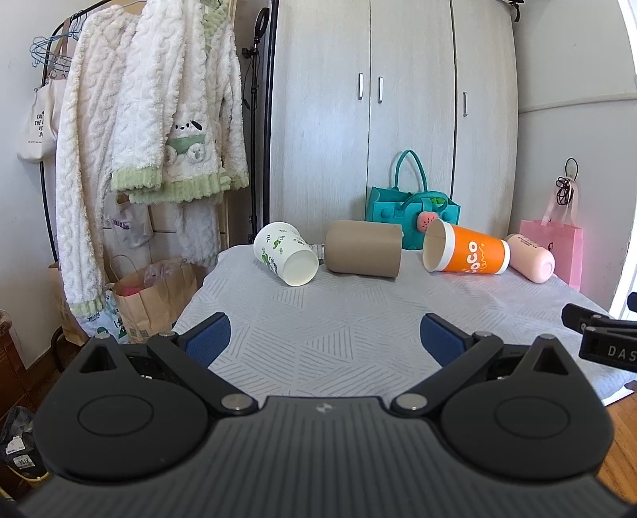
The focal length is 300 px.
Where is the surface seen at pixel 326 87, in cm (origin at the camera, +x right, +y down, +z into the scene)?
(1.4, -54.5, 91.4)

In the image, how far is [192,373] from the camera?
68 mm

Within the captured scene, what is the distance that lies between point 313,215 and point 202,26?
0.724 meters

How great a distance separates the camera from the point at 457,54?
0.908 meters

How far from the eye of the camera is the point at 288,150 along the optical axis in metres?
0.967

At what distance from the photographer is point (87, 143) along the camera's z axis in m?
0.586

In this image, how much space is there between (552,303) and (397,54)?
3.173 feet

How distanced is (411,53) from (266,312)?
3.466ft

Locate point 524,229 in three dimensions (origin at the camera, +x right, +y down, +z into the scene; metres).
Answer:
(0.780, -0.068, 0.951)

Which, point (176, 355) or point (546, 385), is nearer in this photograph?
point (546, 385)

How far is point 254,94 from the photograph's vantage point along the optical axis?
111.7 cm

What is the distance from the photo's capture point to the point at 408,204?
85.1 cm

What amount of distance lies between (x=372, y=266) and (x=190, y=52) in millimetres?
657

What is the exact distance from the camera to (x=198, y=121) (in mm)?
630

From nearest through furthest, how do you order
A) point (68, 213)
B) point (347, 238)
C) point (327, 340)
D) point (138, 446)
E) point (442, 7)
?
point (138, 446) < point (327, 340) < point (347, 238) < point (68, 213) < point (442, 7)

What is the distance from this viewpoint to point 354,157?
0.999 metres

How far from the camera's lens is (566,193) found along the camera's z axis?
762 mm

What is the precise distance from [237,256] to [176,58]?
47.4 centimetres

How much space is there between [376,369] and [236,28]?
1407 millimetres

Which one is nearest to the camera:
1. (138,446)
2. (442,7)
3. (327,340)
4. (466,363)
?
(138,446)

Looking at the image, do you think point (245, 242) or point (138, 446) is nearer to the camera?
point (138, 446)

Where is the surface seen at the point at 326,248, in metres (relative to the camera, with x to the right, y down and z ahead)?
(0.006, 0.002, 0.404)
